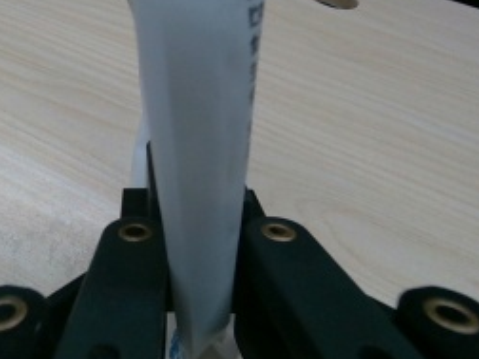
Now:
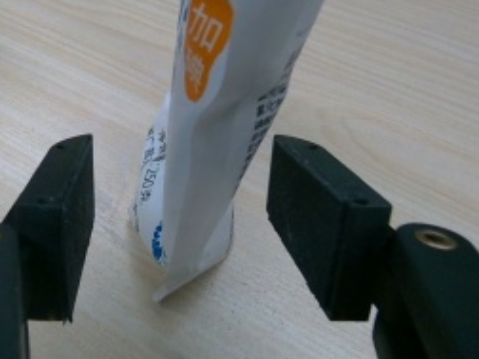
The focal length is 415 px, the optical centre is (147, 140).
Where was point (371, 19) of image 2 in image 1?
[342, 91]
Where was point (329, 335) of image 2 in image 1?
out of view
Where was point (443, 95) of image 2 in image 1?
[421, 179]
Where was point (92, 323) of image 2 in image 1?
out of view
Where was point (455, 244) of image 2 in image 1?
on the gripper
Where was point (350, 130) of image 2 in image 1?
[331, 225]
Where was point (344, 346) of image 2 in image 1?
out of view
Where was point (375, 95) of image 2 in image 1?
[353, 182]
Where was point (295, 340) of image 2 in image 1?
out of view
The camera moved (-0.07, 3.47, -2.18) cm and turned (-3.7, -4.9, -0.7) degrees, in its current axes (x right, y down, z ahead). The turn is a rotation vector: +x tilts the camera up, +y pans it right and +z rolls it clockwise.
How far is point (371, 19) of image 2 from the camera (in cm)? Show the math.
Same point in image 1: (342, 91)
Lens distortion: small
Corrected for the turn = (342, 91) rotated by (3.7, 4.9, 0.7) degrees = (390, 63)
Parallax in y = 63 − 19 = 44 px
Pixels from centre = 63 − 140 = -77 px
Depth = (focal length × move down − pixels from centre × move ahead) ÷ parallax = (415 × 3.47 − (-77) × (-2.18)) ÷ 44 = (1440.05 − 167.86) ÷ 44 = 1272.19 ÷ 44 = 28.9 cm
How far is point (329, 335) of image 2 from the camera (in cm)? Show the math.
Same point in image 1: out of view, so can't triangulate
Depth by eye ≈ 14.5 cm
